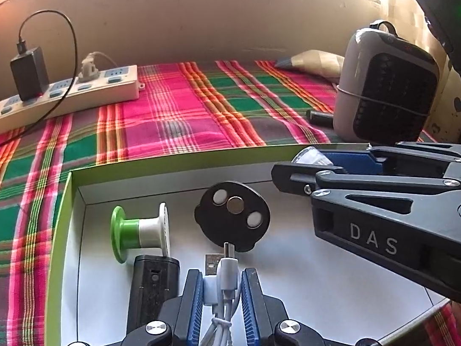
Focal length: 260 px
Operator: distance from camera to the black disc? Tell me briefly.
Robot: That's 15.7 centimeters.
Operator: In this image, is the black disc narrower than 10 centimeters? Yes or no?
Robot: yes
